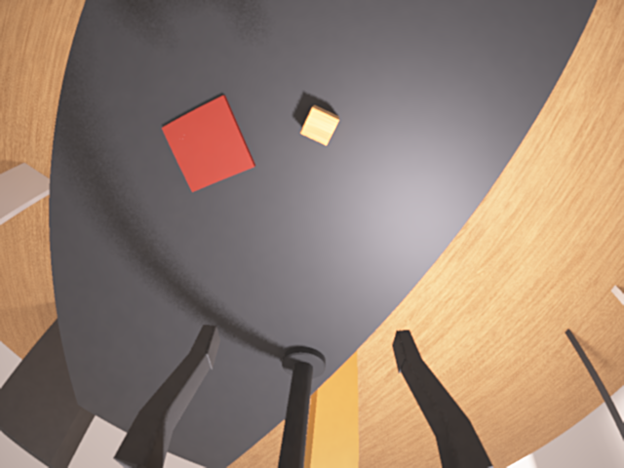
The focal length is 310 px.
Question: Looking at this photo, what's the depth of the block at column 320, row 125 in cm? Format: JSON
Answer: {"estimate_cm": 36.6}

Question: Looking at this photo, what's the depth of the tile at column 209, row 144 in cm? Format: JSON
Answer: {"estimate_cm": 41.5}

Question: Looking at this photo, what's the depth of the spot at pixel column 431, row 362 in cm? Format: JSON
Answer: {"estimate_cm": 190.8}

